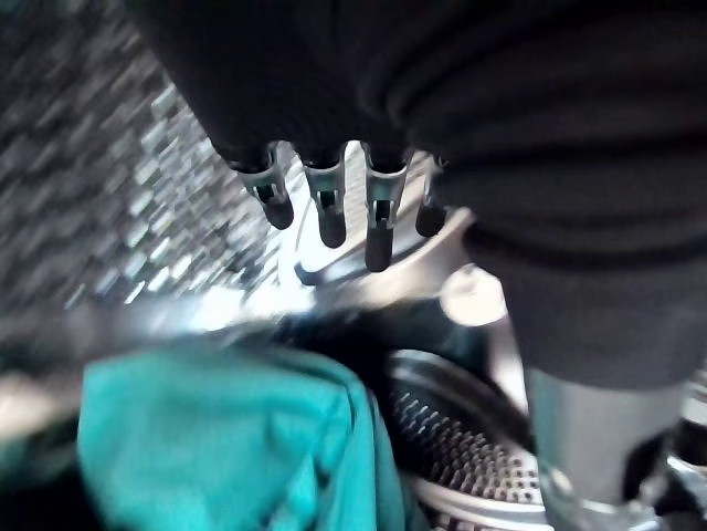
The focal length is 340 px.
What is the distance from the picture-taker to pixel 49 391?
17.8 centimetres

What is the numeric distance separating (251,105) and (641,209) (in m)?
0.082

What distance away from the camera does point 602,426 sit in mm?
78

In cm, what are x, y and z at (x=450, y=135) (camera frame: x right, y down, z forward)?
(1.7, -2.9, 6.6)

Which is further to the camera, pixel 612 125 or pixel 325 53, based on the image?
pixel 325 53

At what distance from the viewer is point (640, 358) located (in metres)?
0.063

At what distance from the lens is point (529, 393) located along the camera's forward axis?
97 mm

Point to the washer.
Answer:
[464, 453]

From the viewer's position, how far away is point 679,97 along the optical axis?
0.043m

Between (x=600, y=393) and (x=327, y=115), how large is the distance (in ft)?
0.286

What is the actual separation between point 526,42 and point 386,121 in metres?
0.036

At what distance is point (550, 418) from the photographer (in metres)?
0.090

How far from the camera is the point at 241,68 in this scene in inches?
2.90

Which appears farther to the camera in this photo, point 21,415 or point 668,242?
point 21,415

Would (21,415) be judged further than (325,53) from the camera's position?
Yes

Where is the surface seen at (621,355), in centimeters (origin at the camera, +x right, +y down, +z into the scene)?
(4.9, 1.3, 6.5)

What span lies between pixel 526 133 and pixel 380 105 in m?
0.030

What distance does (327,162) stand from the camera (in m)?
0.138
